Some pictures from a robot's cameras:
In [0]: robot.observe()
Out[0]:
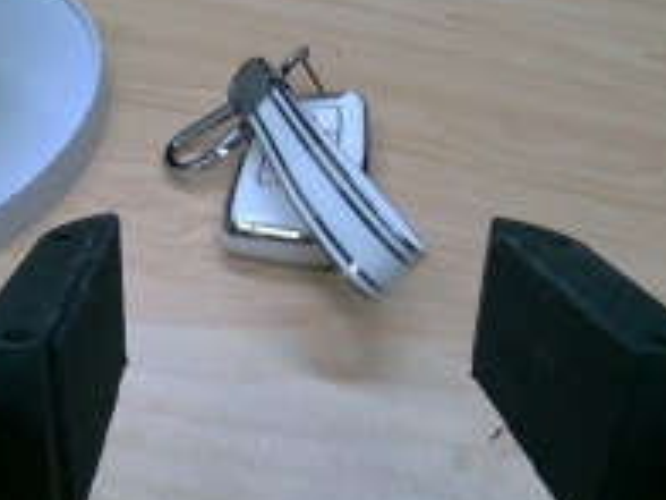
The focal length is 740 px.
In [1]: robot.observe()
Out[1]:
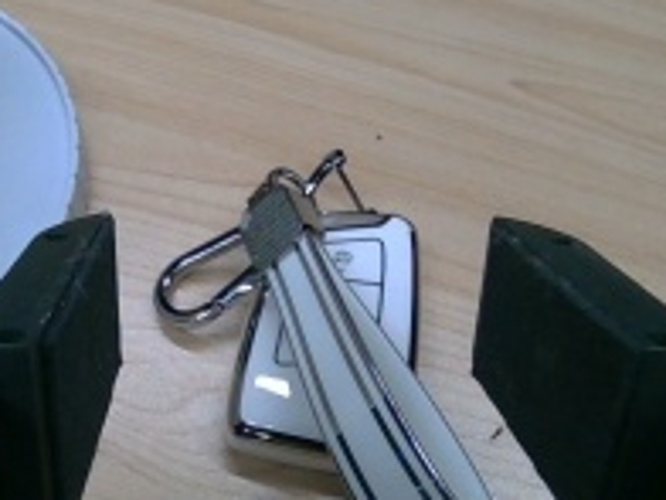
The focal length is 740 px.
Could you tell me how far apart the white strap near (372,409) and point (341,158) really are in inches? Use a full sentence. The 3D distance between the white strap near (372,409) and point (341,158) comes to 3.6 inches.
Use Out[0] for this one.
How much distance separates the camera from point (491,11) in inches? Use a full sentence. From where the picture was taken, point (491,11) is about 12.0 inches away.
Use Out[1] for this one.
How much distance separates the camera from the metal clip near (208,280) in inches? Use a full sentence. As far as I can tell, the metal clip near (208,280) is 7.6 inches from the camera.
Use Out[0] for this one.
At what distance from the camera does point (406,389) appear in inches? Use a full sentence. The camera's distance to point (406,389) comes out to 7.7 inches.
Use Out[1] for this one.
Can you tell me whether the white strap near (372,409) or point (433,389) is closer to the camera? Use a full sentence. Of the white strap near (372,409) and point (433,389), the lower depth value goes to the white strap near (372,409).
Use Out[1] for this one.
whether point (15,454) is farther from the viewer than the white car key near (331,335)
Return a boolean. False
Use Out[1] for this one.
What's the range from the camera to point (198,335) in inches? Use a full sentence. The depth at point (198,335) is 7.2 inches.
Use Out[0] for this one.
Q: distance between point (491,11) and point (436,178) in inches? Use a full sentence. The direct distance between point (491,11) and point (436,178) works out to 3.9 inches.
